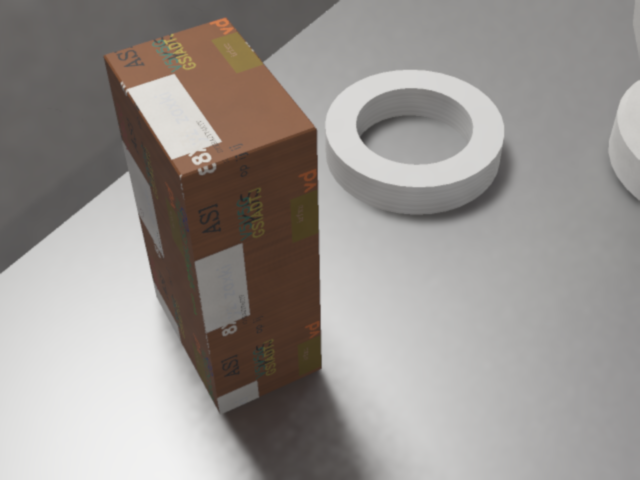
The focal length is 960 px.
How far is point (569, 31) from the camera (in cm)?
72.8
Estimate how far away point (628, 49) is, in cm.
71.2
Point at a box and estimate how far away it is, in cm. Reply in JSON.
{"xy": [224, 206], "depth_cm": 39.8}
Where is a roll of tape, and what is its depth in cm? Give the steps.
Position in the image: (408, 180)
Opposite edges: (326, 142), (502, 142)
Size in pixels = 502 - 326 = 176 px
Actual size ≈ 11.2 cm
Depth = focal length * actual size / size in pixels = 960 * 11.2 / 176 = 61.1 cm
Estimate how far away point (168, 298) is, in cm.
51.6
